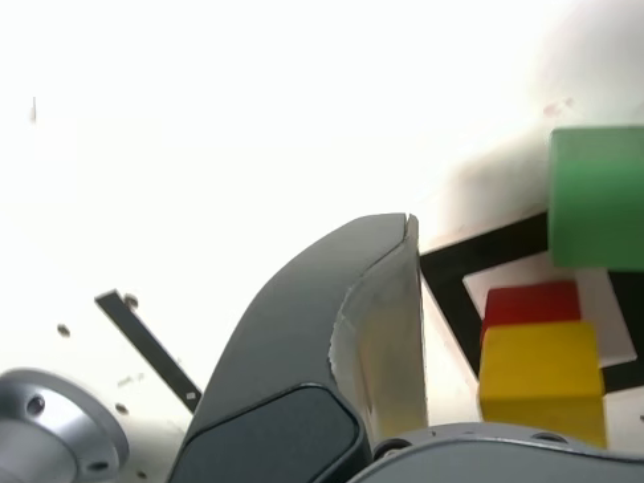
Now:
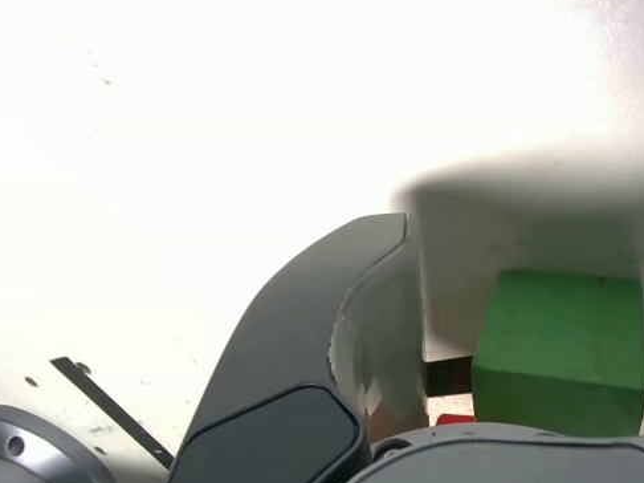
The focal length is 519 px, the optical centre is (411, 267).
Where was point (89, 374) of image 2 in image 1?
[134, 309]
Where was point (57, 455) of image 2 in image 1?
[79, 416]
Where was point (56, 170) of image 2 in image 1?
[162, 76]
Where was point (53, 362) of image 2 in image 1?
[98, 301]
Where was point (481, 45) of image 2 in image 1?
out of view
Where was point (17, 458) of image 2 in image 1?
[37, 419]
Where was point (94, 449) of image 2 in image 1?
[116, 409]
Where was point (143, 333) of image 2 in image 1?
[208, 247]
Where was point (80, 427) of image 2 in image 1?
[106, 382]
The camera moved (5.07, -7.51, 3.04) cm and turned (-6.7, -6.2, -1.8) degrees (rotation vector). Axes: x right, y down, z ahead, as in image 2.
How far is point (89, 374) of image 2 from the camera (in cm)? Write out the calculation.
Match in image 1: (134, 309)
Lens distortion: small
Without the rotation = (134, 309) rotated by (6.7, 6.2, 1.8) degrees = (203, 240)
Shift in y = 240 − 374 = -134 px
Pixels from centre = 240 − 267 = -27 px
Depth = (focal length × move down − pixels from centre × move ahead) / shift = (519 × (-7.51) − (-27) × 3.04) / (-134) = (-3897.69 − (-82.08)) / (-134) = -3815.61 / (-134) = 28.5 cm
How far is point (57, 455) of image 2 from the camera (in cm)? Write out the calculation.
Match in image 1: (79, 416)
Lens distortion: small
Without the rotation = (79, 416) rotated by (6.7, 6.2, 1.8) degrees = (157, 337)
Shift in y = 337 − 455 = -118 px
Pixels from centre = 337 − 267 = 70 px
Depth = (focal length × move down − pixels from centre × move ahead) / shift = (519 × (-7.51) − 70 × 3.04) / (-118) = (-3897.69 − 212.8) / (-118) = -4110.49 / (-118) = 34.8 cm
